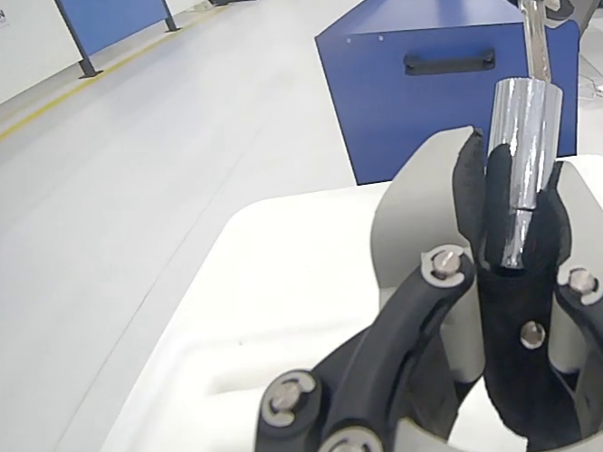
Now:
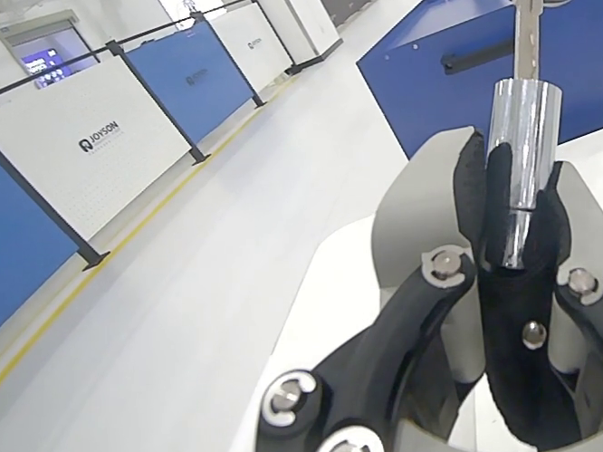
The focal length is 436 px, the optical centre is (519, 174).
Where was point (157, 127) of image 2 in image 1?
[48, 27]
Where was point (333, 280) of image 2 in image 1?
[247, 257]
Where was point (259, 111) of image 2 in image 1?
[169, 37]
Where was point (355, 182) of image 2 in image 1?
[267, 140]
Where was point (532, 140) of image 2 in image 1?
moved
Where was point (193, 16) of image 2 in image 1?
out of view
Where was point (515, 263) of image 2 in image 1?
moved
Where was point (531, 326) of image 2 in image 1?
moved
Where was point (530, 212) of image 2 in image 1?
moved
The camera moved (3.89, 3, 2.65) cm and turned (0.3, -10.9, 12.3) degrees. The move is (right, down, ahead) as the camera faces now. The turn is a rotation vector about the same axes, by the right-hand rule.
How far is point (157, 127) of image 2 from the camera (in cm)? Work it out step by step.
Same point in image 1: (48, 27)
Lens distortion: too large to triangulate
Depth by eye ~ 355.1 cm
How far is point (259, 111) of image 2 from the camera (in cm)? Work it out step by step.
Same point in image 1: (169, 37)
Lens distortion: too large to triangulate
Depth by eye ~ 483.7 cm
